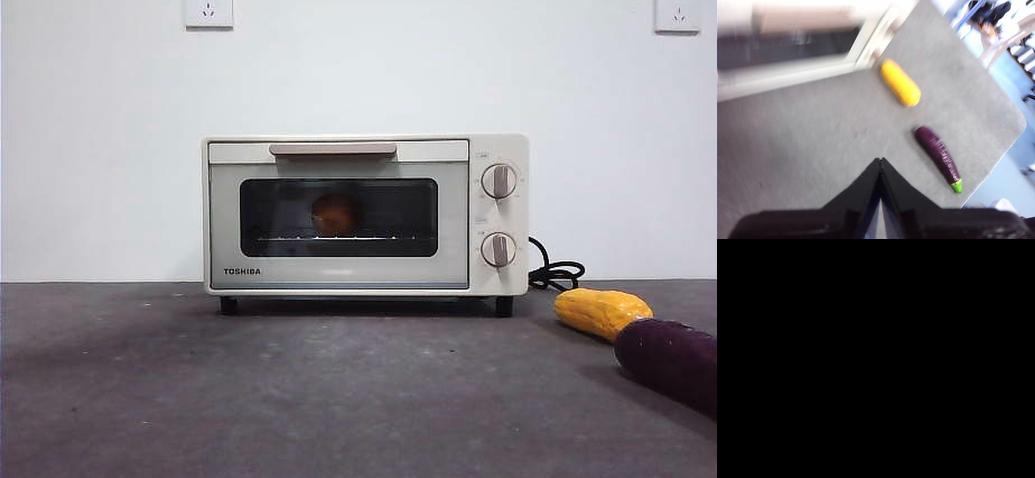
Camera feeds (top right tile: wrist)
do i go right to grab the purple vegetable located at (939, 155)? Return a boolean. true
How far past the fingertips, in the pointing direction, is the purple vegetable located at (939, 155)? 34.5 centimeters
